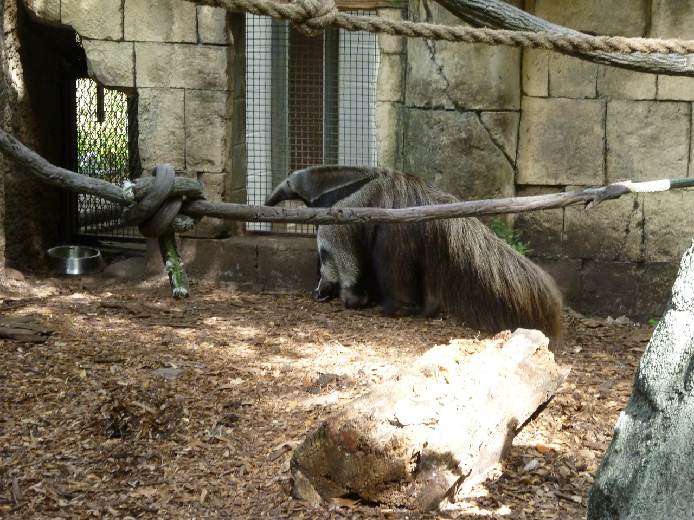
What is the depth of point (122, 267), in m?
7.568
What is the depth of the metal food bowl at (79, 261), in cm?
774.6
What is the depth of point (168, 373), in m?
6.114
